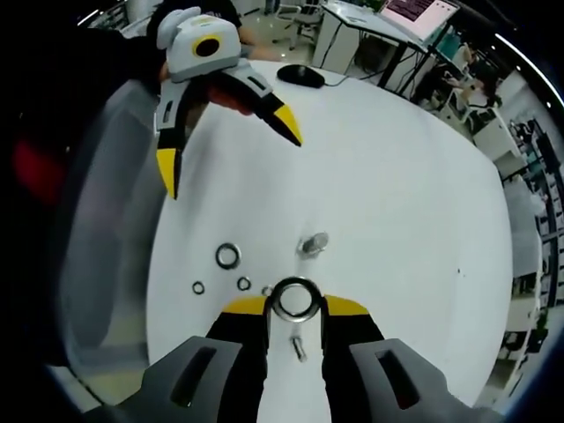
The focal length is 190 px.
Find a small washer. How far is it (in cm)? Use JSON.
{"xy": [227, 246], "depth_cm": 24.0}
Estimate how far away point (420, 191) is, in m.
0.305
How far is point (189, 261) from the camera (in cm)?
22.9
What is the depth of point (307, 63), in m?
1.410
